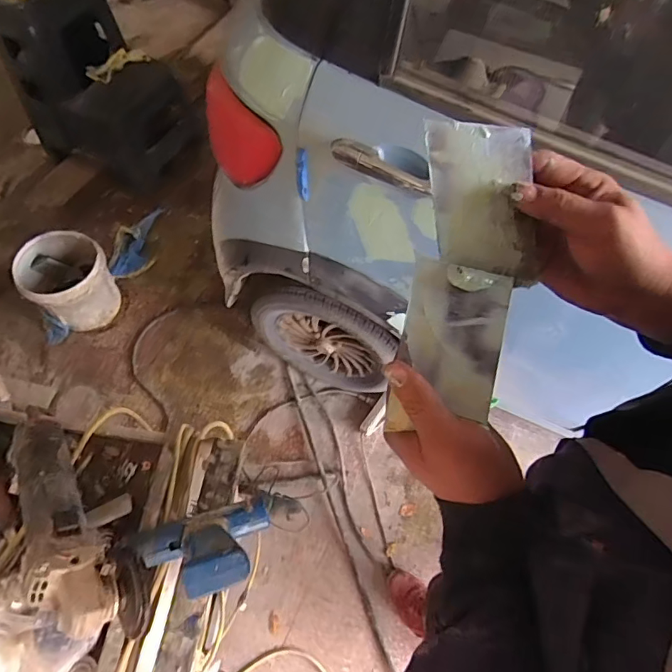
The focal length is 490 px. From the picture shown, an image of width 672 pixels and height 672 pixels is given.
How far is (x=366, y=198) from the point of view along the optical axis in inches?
34.04

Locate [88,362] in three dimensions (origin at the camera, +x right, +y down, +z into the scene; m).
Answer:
(-0.871, 0.091, 1.707)

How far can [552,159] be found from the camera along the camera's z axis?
14.16 inches

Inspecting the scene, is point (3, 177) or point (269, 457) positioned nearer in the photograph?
point (269, 457)

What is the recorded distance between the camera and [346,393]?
1.61 metres

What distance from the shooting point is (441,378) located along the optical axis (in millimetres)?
365

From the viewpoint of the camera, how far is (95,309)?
1.65 m

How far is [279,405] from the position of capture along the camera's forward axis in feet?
5.31

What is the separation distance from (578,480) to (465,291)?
0.16 metres

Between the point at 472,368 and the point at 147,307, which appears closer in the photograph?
the point at 472,368

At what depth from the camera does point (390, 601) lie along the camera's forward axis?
1.35 m

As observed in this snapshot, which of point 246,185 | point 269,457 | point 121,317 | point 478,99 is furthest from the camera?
point 121,317

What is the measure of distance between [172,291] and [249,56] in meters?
1.08

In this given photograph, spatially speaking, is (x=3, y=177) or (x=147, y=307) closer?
(x=147, y=307)

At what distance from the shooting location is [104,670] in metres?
0.53

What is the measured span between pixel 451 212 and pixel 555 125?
20.28 inches

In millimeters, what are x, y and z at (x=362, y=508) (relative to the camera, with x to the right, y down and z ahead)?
(78, 517, 1454)

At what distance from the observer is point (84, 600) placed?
1.509 ft

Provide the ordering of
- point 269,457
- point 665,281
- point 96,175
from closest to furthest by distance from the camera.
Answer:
point 665,281 < point 269,457 < point 96,175

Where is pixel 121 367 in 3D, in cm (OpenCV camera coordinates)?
(-74.9, 11.0, 169.5)

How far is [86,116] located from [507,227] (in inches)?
73.79

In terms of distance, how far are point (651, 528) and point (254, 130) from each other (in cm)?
85.9

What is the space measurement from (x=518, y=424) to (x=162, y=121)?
5.870 feet
